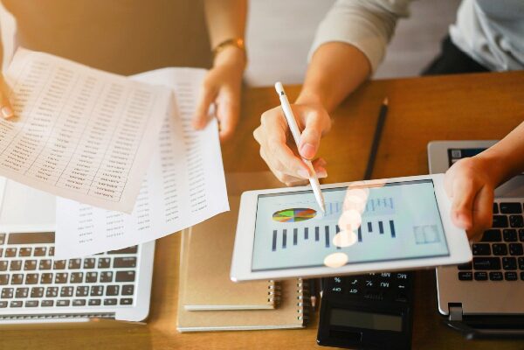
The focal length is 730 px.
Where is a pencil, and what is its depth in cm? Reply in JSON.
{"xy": [376, 138], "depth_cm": 88.0}
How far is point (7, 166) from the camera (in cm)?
75.7
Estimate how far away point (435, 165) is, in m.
0.841
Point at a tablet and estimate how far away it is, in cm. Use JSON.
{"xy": [346, 230], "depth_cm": 71.5}
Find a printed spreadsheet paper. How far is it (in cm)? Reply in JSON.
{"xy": [163, 184], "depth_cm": 81.6}
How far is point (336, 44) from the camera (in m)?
0.938
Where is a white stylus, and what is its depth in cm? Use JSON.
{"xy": [298, 141], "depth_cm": 76.1}
